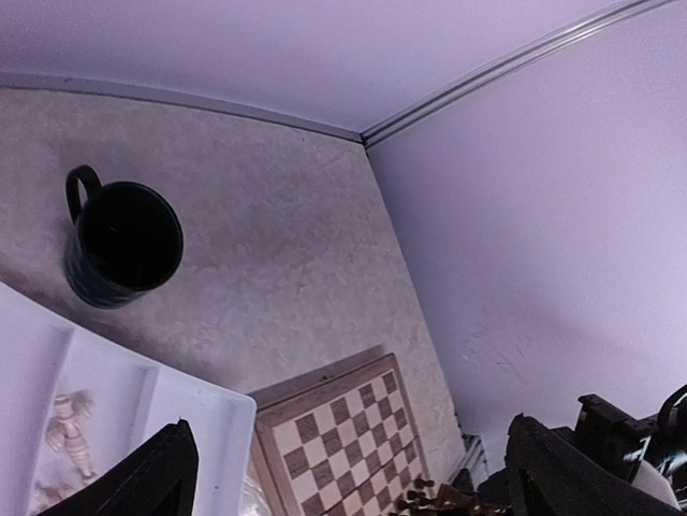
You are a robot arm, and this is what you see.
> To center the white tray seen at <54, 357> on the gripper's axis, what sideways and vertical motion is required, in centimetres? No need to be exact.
Left 24 cm / down 9 cm
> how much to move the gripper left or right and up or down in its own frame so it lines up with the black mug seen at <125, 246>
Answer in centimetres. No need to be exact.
Left 20 cm / down 4 cm
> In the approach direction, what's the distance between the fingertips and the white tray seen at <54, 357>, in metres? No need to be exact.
0.12 m
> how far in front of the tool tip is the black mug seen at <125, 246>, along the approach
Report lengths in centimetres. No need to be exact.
22 cm
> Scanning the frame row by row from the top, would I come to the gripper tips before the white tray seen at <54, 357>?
No
